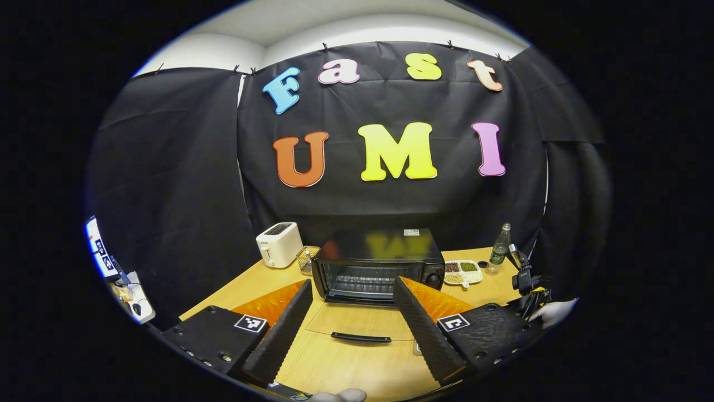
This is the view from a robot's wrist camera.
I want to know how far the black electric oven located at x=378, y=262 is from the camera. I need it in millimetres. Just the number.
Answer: 362
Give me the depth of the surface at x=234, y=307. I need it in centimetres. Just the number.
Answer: 37.7
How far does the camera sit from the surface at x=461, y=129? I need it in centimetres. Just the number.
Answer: 62.0
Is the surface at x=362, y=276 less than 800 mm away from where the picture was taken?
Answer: yes
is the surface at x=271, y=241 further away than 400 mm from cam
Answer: yes
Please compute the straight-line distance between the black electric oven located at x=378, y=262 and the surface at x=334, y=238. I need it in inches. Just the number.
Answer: 7.4
